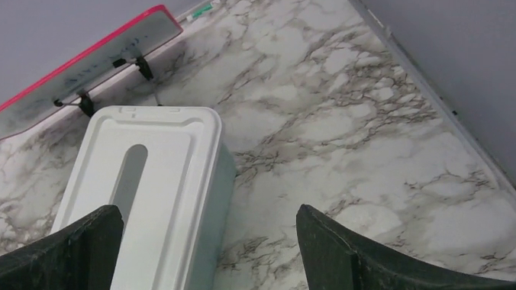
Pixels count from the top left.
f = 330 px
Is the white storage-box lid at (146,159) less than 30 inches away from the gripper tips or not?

yes

